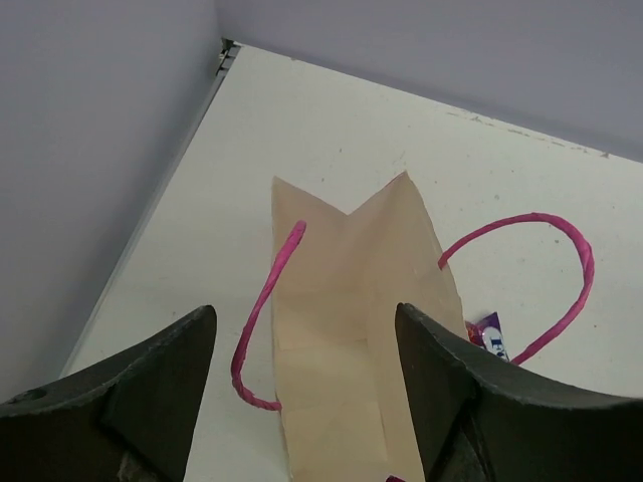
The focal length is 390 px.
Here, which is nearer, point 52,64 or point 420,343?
point 420,343

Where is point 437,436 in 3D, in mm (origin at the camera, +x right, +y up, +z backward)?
(28, -49, -99)

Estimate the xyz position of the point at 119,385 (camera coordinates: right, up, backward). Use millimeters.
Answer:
(-42, -28, -77)

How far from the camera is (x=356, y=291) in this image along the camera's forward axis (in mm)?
488

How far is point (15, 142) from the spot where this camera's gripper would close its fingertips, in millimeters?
331

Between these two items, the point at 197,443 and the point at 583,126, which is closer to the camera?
the point at 197,443

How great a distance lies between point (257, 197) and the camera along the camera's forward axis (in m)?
0.549

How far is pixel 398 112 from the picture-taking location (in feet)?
2.128

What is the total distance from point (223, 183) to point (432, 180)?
0.312 meters

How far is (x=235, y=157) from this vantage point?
1.876 ft

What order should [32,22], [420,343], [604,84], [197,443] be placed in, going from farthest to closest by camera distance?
[604,84] > [197,443] > [32,22] > [420,343]

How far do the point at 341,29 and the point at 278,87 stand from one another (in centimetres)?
13.4

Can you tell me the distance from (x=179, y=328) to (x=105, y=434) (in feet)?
0.146

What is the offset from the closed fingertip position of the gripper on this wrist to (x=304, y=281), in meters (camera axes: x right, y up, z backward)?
(-0.020, -0.021, -0.327)

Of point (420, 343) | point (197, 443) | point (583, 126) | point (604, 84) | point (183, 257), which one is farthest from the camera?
point (583, 126)

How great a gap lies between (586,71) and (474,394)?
682mm

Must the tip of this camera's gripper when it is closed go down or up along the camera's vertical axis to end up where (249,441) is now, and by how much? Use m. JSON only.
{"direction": "down", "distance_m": 0.190}

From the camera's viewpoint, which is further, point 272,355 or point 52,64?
point 272,355

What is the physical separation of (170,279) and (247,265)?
9.6 centimetres

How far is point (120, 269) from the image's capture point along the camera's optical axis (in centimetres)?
48.6

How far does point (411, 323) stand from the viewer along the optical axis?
12.5 cm

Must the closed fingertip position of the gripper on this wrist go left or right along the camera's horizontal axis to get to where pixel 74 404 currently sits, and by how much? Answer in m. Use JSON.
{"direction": "left", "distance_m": 0.034}

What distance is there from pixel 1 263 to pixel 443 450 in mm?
408

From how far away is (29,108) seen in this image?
33.2 cm

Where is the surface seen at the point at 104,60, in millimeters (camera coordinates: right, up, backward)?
(-236, 194, -410)

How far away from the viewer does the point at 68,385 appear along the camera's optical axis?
0.078 metres

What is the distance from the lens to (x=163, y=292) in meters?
0.478
